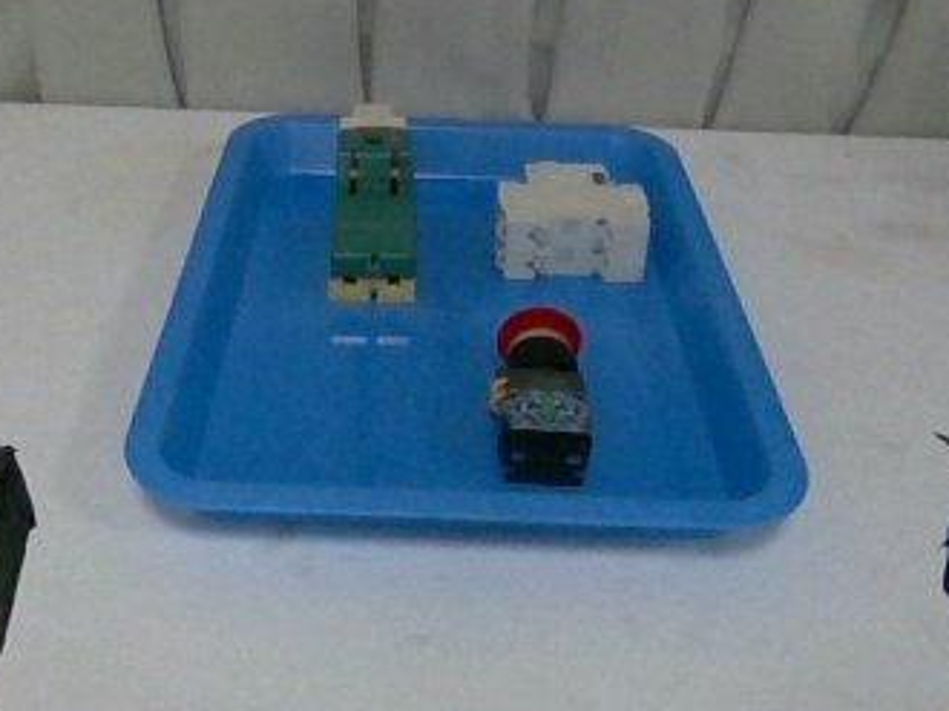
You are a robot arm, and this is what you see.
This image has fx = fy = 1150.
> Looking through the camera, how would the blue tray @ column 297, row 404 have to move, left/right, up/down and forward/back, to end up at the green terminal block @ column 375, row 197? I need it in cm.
right: 3.4 centimeters; up: 9.3 centimeters; forward: 9.8 centimeters
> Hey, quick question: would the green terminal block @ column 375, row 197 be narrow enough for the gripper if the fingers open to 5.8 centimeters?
yep
